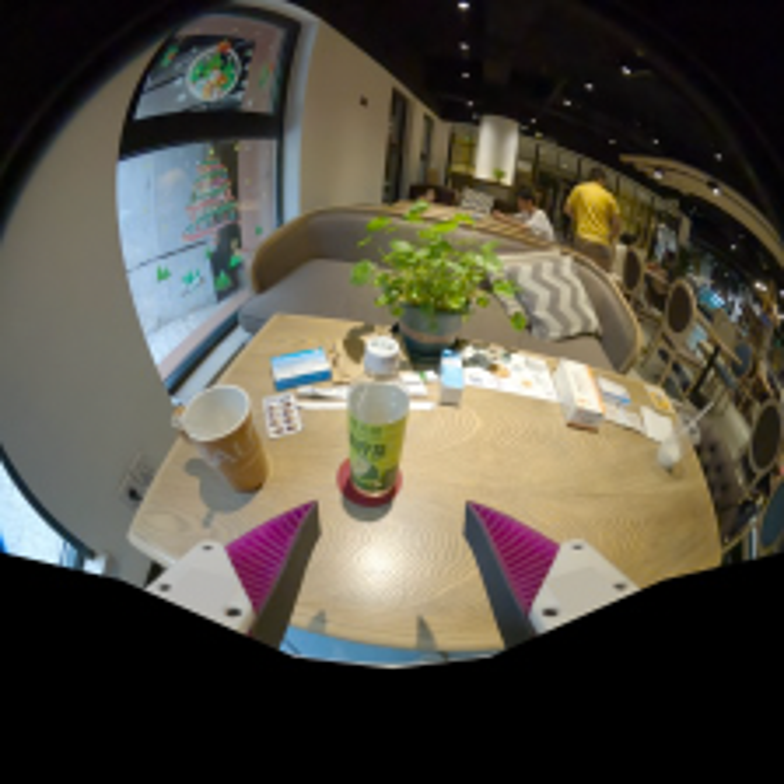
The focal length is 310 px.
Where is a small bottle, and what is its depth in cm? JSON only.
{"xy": [376, 407], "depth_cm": 27.2}
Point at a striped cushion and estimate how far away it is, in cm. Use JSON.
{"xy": [558, 306], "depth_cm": 119.6}
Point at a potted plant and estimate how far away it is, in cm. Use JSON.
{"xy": [435, 285], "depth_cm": 51.0}
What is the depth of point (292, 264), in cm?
135.9
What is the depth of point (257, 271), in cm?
115.0
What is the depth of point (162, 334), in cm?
91.5
